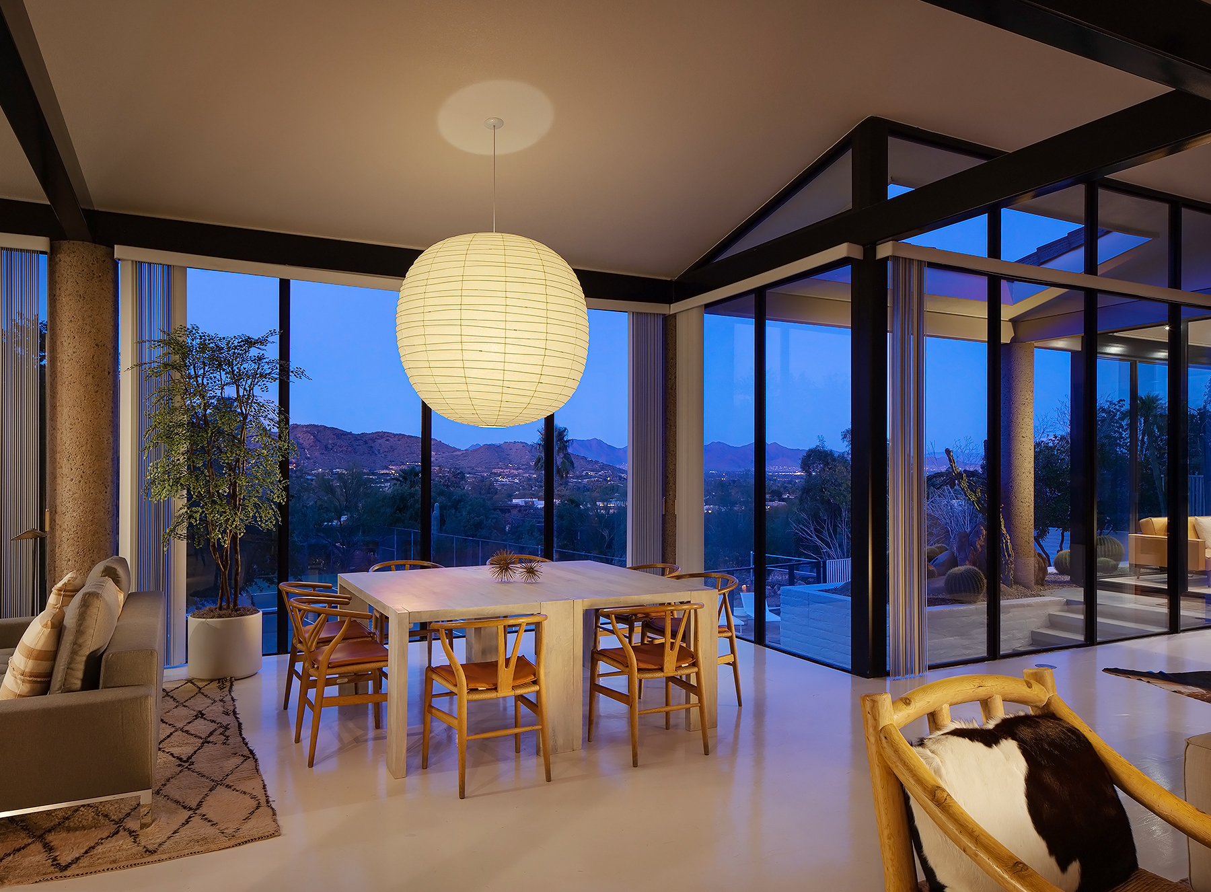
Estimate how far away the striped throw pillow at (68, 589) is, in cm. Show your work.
Opposite edges: (77, 572), (48, 608)
True size ≈ 19.5 cm
Size in pixels = sqrt((77 - 48)^2 + (608 - 572)^2) = 46 px
Focal length ≈ 820 px
Distance = focal length * true size / size in pixels = 820 * 19.5 / 46 = 347.6 cm
